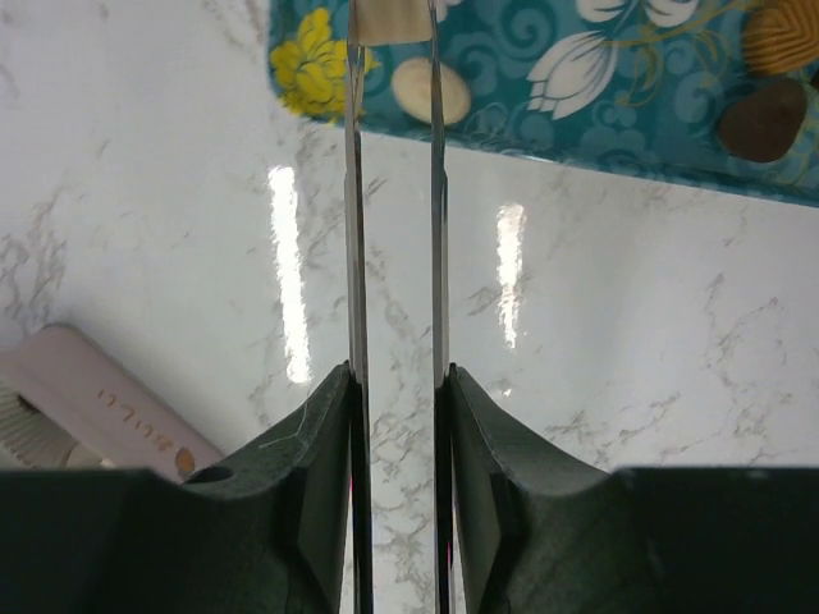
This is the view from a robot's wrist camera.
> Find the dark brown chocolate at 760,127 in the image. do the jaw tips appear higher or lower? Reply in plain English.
The jaw tips are lower in the image.
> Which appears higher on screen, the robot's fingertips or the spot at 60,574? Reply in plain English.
The robot's fingertips are higher in the image.
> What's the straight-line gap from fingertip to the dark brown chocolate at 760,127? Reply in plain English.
Straight-line range from the fingertips to the dark brown chocolate at 760,127: 7.6 inches.
